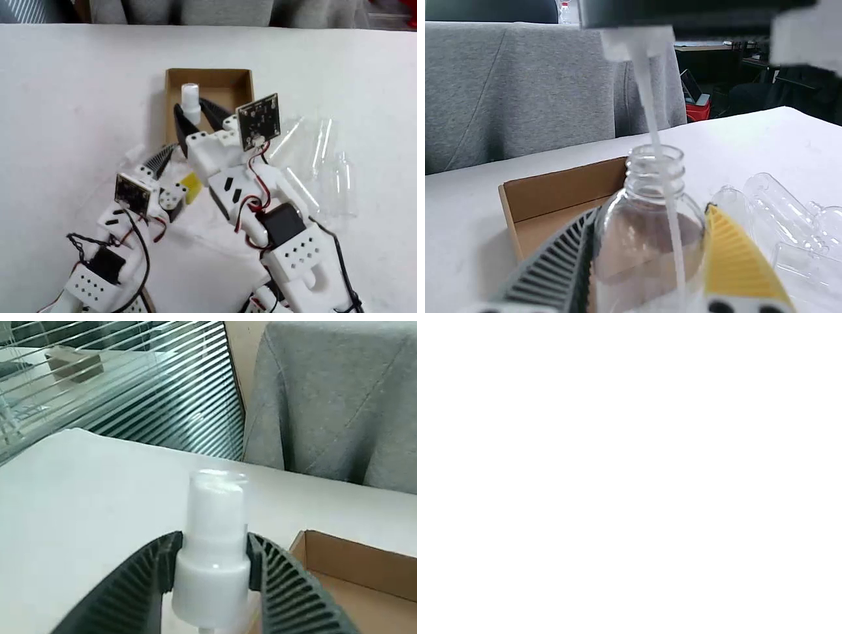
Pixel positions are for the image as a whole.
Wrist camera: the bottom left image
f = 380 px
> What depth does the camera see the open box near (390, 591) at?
The open box near (390, 591) is at a depth of 337 mm.
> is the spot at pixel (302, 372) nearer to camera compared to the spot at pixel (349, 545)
nope
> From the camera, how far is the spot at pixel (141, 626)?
The distance from the camera to the spot at pixel (141, 626) is 88 mm.
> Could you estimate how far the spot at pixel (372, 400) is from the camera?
Looking through the camera, the spot at pixel (372, 400) is about 431 mm away.
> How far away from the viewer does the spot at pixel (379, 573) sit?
The distance between the lens and the spot at pixel (379, 573) is 336 mm.
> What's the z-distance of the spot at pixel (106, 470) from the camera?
Measured from the camera, the spot at pixel (106, 470) is 624 mm away.
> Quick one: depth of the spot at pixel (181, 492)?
The distance from the camera to the spot at pixel (181, 492) is 539 mm.
